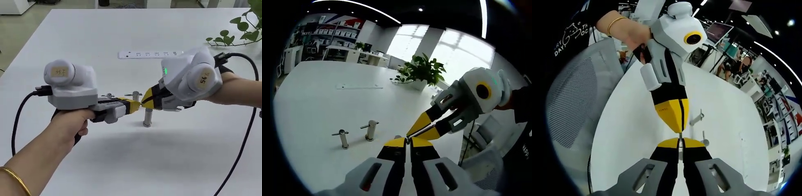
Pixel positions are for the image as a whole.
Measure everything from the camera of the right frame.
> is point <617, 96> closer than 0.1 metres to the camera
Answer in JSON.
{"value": false}
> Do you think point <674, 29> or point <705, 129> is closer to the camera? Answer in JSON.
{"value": "point <674, 29>"}
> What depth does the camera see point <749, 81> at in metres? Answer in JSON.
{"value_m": 2.450}
